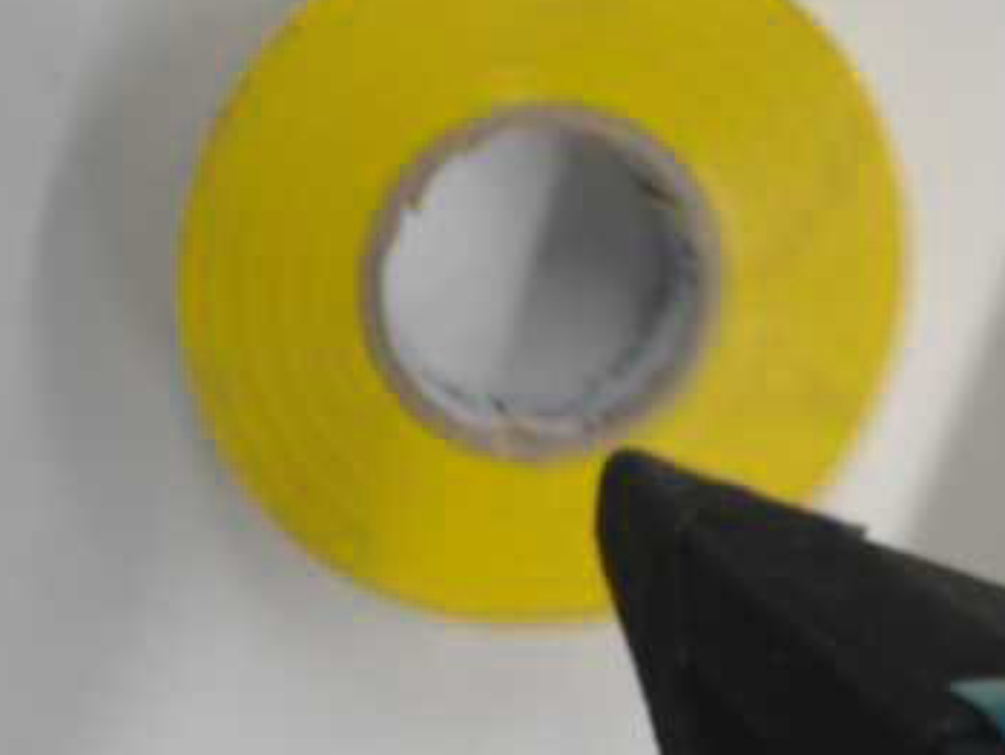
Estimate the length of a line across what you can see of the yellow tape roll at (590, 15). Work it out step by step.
Actual span ≈ 7.1 cm
Opposite edges: (216, 436), (854, 77)
Apparent span = sqrt((854 - 216)^2 + (436 - 77)^2) = 732 px
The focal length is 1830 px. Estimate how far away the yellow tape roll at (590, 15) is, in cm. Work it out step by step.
Depth = focal length * actual span / apparent span = 1830 * 7.1 / 732 = 17.8 cm
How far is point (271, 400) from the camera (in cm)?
18.4
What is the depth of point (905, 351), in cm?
20.3
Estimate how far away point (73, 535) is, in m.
0.211
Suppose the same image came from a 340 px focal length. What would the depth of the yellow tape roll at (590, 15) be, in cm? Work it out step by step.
Depth = focal length * actual span / apparent span = 340 * 7.1 / 732 = 3.3 cm
